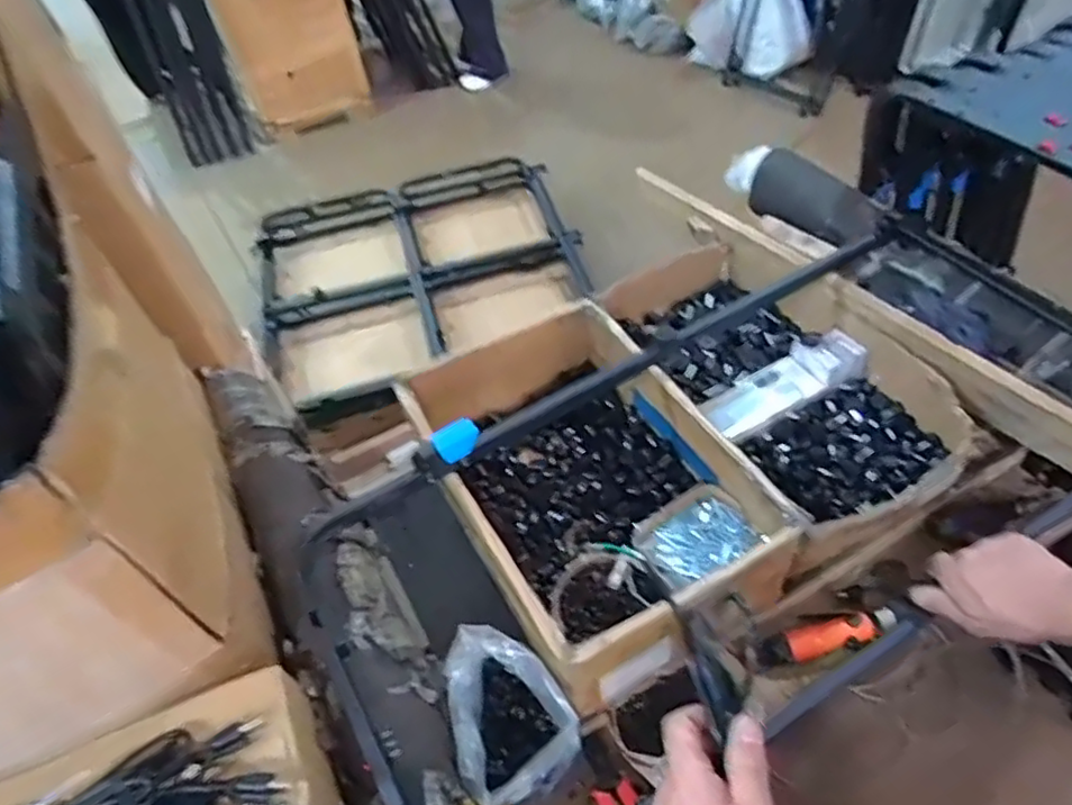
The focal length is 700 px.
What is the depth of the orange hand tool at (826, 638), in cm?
94.7
